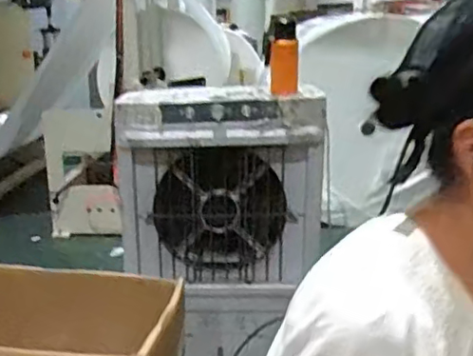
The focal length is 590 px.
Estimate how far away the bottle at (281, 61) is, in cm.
183.7
